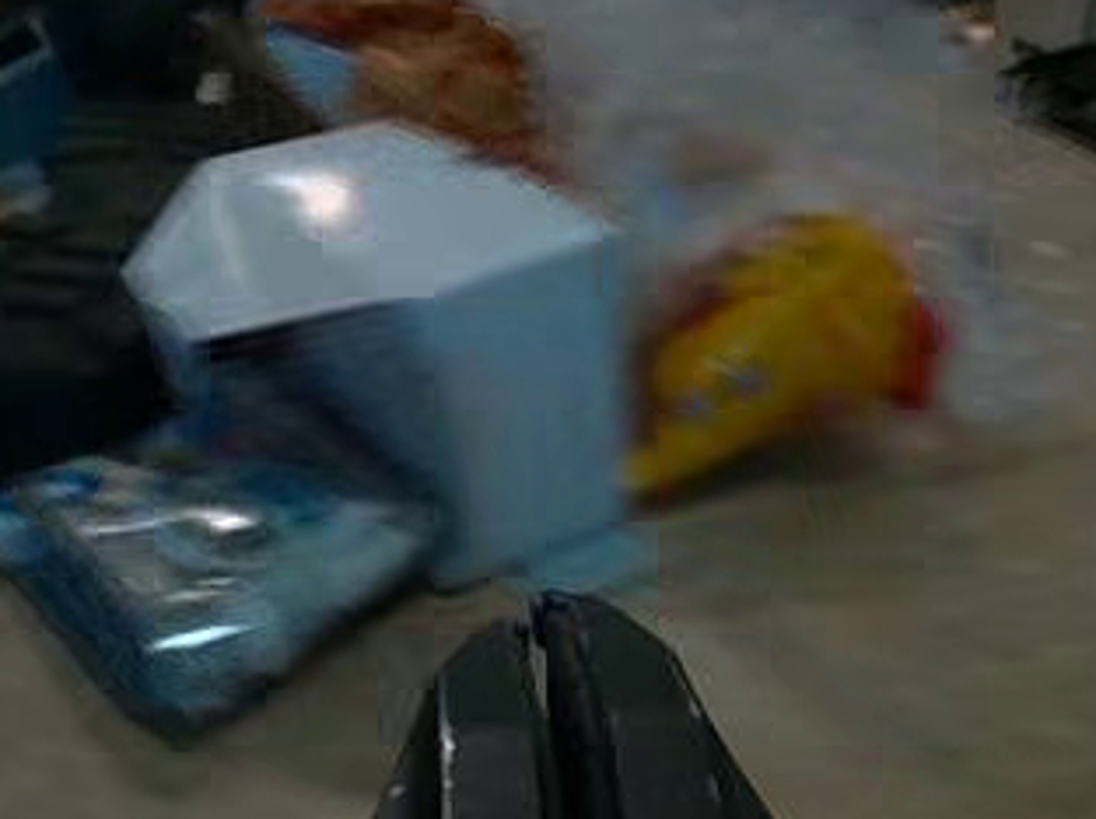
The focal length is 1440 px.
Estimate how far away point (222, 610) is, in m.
0.256
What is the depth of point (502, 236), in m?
0.263
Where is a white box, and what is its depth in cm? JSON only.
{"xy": [400, 309], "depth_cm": 25.1}
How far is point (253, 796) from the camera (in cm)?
23.9
